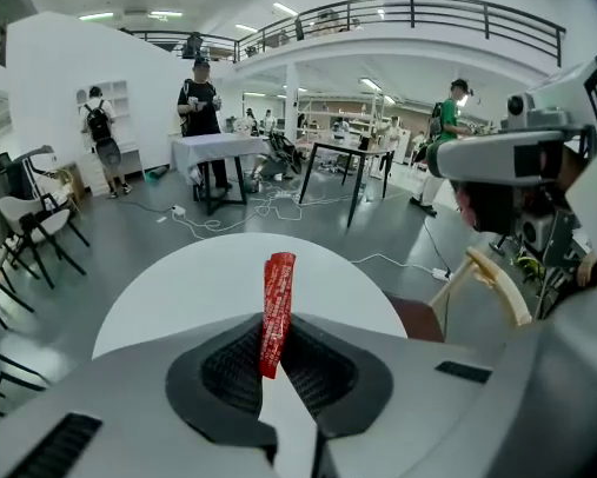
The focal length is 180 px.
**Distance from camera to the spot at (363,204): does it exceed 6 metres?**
Nope

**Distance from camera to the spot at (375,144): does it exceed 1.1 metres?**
Yep

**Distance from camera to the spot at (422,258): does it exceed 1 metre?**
Yep

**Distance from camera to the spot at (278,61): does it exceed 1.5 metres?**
Yep

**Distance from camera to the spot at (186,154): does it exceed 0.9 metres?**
Yep

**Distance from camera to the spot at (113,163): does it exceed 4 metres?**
Nope

